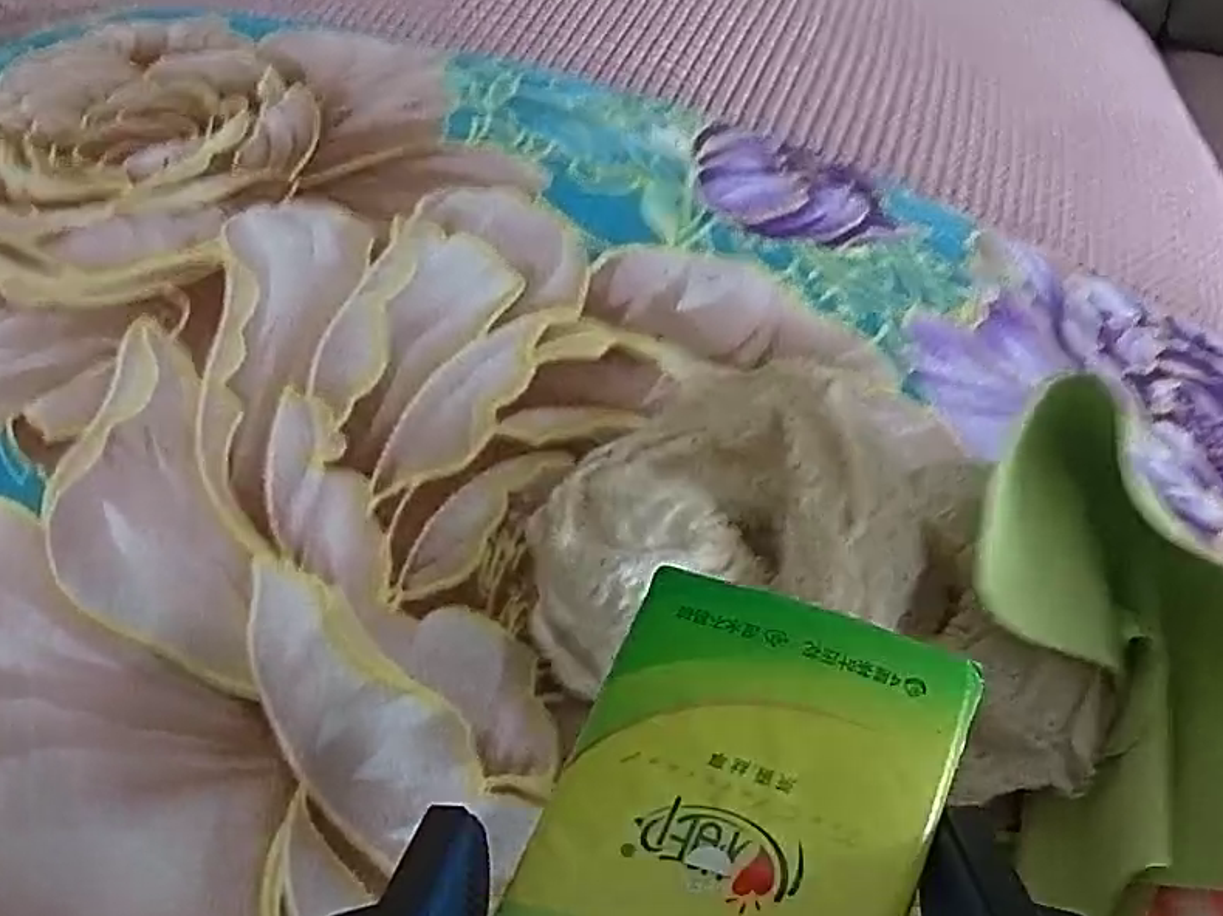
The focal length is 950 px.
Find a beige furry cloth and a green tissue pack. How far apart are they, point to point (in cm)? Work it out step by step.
Beige furry cloth: pixel (798, 480), depth ≈ 18.2 cm
Green tissue pack: pixel (712, 892), depth ≈ 10.5 cm
Offset across the image ≈ 5.8 cm
Depth offset = 18.2 - 10.5 = 7.7 cm
Distance = √(offset across the image² + depth offset²) = √(5.8² + 7.7²) = 9.6 cm
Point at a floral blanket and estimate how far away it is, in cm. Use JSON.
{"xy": [33, 599], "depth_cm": 16.2}
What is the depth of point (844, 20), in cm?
40.2
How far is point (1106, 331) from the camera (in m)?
0.300
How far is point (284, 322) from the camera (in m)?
0.214
